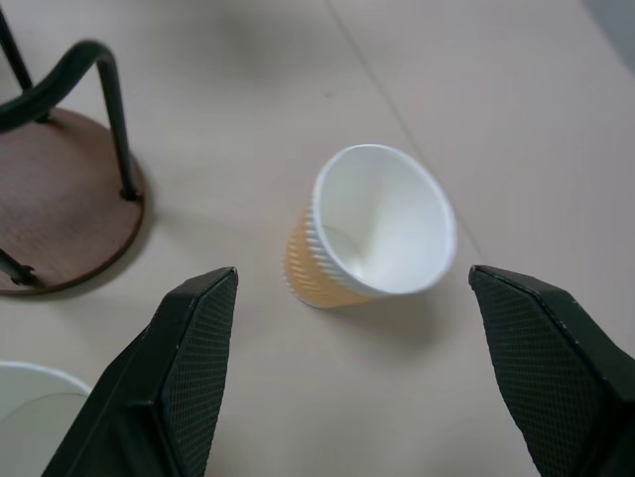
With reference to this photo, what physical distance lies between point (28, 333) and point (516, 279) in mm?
217

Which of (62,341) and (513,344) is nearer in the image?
(513,344)

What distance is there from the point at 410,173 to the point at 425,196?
1.4 cm

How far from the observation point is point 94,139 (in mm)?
227

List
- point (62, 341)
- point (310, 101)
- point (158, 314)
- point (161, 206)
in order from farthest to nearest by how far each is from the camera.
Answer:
point (310, 101)
point (161, 206)
point (62, 341)
point (158, 314)

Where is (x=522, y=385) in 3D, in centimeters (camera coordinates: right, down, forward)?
(4.2, 2.9, 7.8)

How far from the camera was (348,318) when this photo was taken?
0.253 m

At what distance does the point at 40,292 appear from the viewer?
0.644 ft

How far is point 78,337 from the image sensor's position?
0.650ft

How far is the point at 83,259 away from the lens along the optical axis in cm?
20.6

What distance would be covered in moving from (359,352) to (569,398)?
0.614ft

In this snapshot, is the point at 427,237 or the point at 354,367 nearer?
the point at 427,237

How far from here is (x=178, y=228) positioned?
23.3cm

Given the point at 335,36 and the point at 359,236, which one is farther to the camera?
the point at 335,36

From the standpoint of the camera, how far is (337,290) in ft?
0.647

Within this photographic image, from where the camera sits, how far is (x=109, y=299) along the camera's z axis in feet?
0.684

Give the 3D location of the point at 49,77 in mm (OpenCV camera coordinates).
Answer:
(-72, -45, 106)

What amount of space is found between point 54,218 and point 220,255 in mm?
90

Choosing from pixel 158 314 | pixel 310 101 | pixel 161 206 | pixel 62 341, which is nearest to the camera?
pixel 158 314

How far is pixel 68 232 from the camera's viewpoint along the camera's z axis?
20.7 centimetres

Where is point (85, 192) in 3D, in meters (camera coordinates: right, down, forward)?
(-0.126, -0.026, 0.217)

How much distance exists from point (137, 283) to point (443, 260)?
0.535ft
